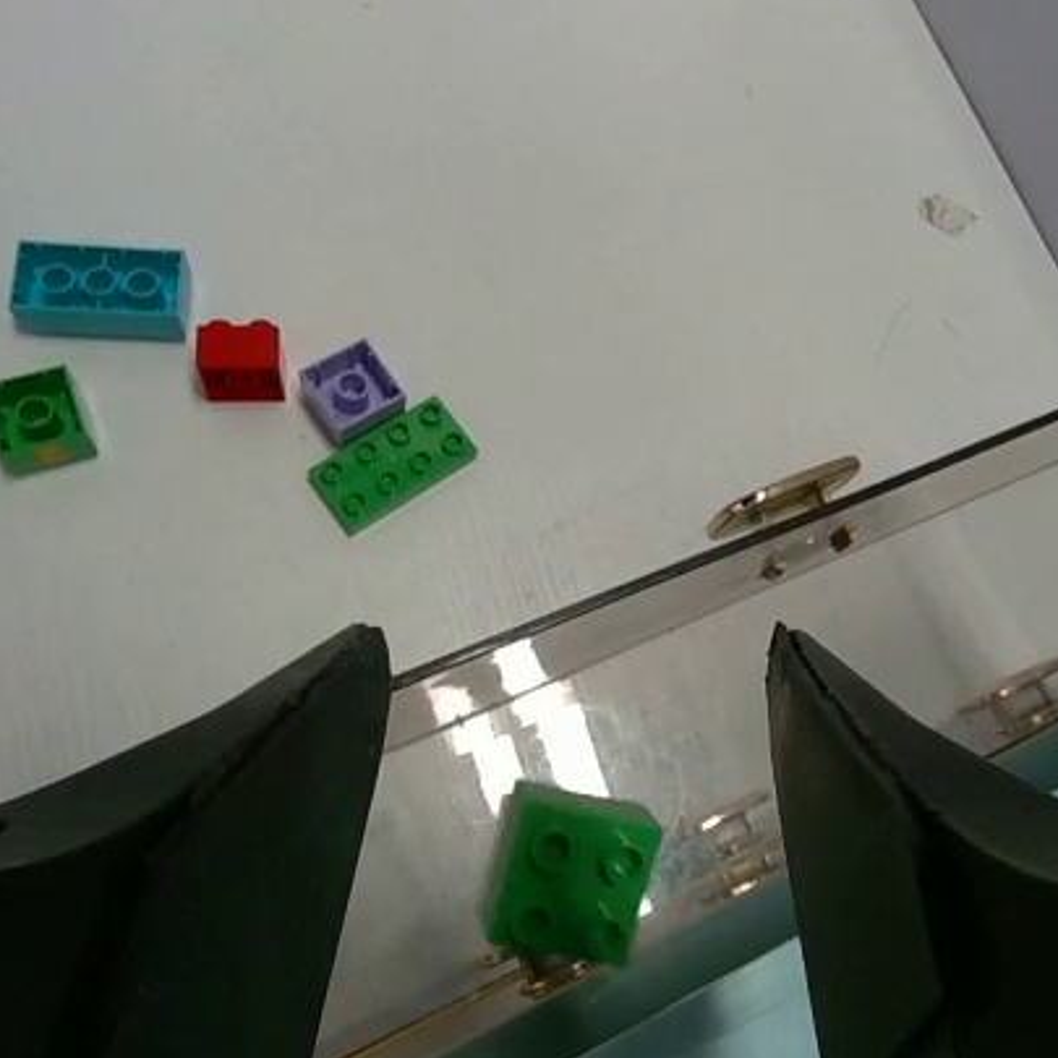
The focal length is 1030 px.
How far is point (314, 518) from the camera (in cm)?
42.2
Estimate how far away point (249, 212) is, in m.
0.461
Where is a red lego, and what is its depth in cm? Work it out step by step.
Pixel: (239, 359)
Edge pixels: (197, 360), (280, 360)
Size in the image = 280 - 197 = 83 px
True size ≈ 3.2 cm
Distance from the camera = focal length · true size / size in the image = 1030 · 3.2 / 83 = 39.7 cm
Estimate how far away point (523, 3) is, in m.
0.533
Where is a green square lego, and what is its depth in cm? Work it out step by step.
Pixel: (35, 416)
Edge pixels: (26, 374), (49, 465)
Size in the image = √((49 - 26)² + (465 - 374)²) = 94 px
True size ≈ 3.7 cm
Distance from the camera = focal length · true size / size in the image = 1030 · 3.7 / 94 = 40.5 cm
